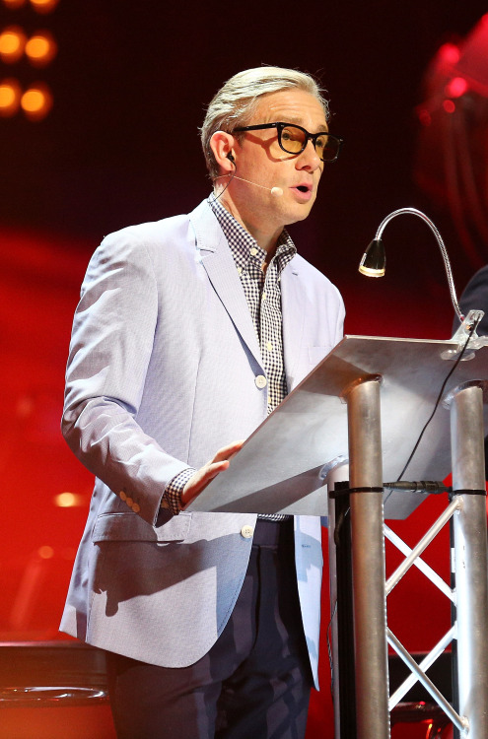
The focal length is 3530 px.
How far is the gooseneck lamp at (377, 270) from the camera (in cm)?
601.6
